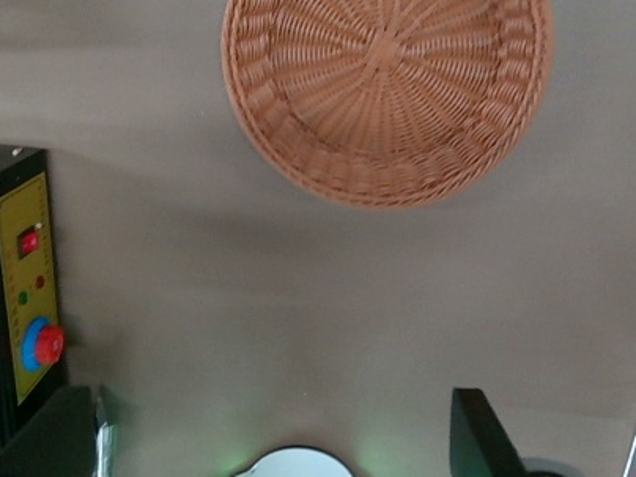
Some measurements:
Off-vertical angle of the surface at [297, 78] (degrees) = 86
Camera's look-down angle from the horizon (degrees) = 67
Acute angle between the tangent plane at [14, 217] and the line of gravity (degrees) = 1
